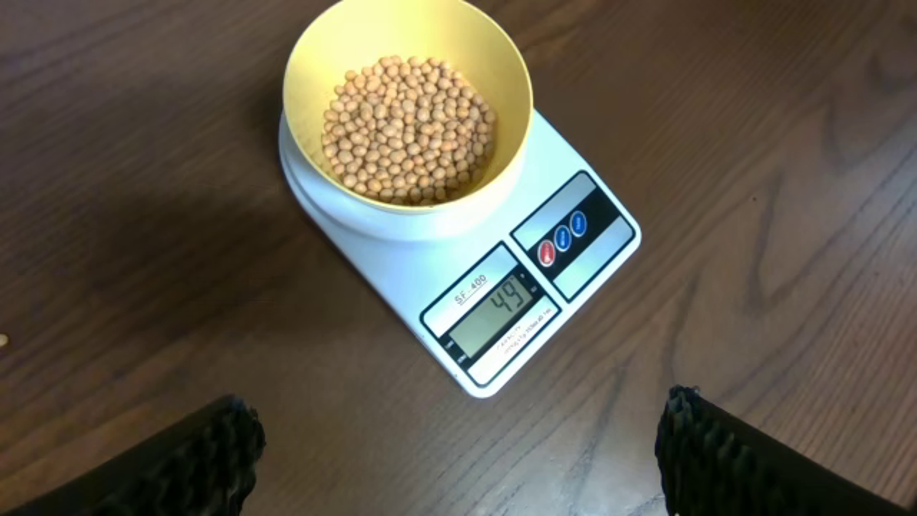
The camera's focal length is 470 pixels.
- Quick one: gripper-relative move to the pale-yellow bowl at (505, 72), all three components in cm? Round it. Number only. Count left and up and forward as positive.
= -2, 5, 19
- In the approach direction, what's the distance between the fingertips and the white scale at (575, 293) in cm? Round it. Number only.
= 17
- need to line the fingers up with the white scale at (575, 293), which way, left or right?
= right
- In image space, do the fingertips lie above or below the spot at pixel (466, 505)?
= above
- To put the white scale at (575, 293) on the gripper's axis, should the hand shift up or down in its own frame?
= down
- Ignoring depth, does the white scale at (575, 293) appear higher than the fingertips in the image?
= yes
